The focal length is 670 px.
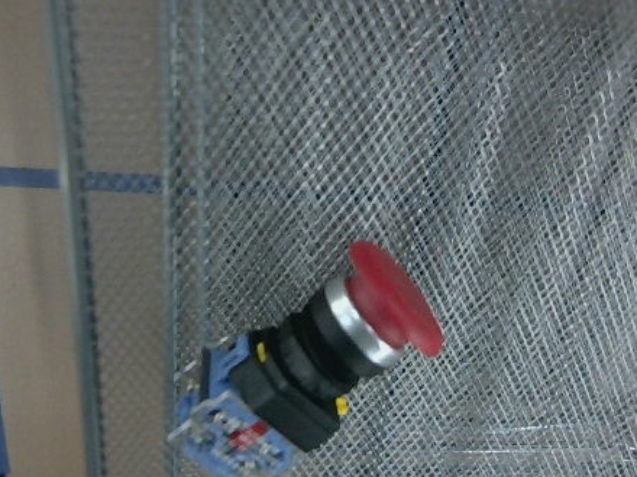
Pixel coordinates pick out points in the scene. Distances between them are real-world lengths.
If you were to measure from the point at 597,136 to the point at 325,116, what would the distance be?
132mm

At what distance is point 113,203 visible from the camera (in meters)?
0.346

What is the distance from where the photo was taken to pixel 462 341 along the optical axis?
347 millimetres

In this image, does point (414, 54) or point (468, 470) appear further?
point (468, 470)

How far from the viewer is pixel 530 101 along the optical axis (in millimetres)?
311

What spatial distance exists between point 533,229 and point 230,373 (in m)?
0.190

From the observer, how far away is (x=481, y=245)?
336 mm

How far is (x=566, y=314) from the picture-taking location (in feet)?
1.152

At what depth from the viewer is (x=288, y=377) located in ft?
0.675

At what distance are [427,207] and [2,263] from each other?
221 mm

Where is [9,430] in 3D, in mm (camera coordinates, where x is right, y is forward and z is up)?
(-183, 400, -114)

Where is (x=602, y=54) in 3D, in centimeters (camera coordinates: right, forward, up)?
(13.0, 30.6, 8.4)

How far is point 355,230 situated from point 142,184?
0.110 meters

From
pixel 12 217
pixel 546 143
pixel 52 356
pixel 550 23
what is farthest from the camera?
pixel 52 356

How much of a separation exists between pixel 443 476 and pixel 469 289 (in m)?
0.104

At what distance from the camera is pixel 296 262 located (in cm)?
33.7

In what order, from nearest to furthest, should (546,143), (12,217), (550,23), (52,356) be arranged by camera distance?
(550,23), (546,143), (12,217), (52,356)

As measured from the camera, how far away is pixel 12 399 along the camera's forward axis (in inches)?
15.40

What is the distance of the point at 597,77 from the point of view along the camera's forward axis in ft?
1.020

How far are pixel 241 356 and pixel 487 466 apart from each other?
8.14 inches

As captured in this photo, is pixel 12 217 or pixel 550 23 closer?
pixel 550 23

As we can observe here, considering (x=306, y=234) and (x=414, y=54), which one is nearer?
(x=414, y=54)

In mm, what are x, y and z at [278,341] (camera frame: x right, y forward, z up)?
(-12, 209, -32)
